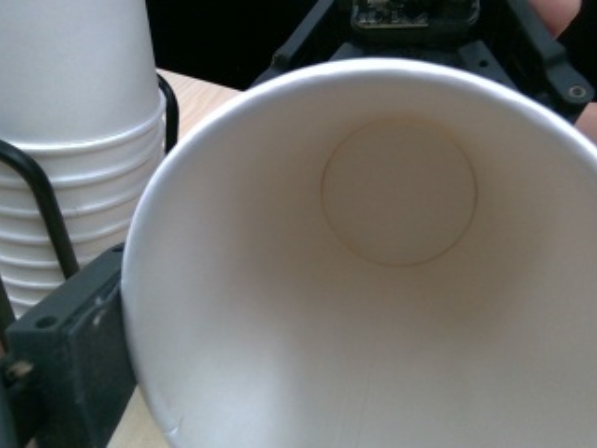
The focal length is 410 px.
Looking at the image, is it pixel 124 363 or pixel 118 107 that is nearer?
pixel 124 363

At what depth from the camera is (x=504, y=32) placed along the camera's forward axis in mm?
152

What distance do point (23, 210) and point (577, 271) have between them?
176 millimetres

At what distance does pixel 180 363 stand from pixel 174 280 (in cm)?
1.5

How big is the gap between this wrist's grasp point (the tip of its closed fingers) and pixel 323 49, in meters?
0.10

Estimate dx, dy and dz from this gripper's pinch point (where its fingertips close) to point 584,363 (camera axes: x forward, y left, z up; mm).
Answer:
(-50, -33, -15)

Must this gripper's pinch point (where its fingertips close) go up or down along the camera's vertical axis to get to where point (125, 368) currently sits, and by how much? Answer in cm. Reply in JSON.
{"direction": "down", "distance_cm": 1.7}

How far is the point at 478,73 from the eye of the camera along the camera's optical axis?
0.15 meters

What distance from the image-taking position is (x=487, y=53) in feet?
0.50

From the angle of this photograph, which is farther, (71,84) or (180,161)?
(71,84)

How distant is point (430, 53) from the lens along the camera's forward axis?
15.8 centimetres

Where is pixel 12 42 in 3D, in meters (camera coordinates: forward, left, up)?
(0.126, 0.087, 0.055)

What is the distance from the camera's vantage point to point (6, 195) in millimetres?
152

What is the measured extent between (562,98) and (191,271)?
124 millimetres

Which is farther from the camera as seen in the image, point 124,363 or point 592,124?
point 592,124

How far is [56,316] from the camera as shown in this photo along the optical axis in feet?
0.20

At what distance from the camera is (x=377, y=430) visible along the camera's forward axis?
85mm

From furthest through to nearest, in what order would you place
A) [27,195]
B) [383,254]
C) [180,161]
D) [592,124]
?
[592,124], [27,195], [383,254], [180,161]

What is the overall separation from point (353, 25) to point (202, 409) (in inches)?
5.89

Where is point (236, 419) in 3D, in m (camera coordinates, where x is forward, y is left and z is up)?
(0.080, 0.012, -0.039)

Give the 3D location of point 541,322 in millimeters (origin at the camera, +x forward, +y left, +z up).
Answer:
(72, -45, -18)

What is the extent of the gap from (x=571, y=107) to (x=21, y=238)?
20.6 centimetres

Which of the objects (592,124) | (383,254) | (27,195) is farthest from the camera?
(592,124)

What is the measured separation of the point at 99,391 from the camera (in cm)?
6.3

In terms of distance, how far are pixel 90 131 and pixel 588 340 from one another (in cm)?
15.8

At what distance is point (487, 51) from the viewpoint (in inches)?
6.03

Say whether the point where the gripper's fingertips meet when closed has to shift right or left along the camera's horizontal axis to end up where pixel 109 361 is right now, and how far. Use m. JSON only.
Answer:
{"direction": "left", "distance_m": 0.044}
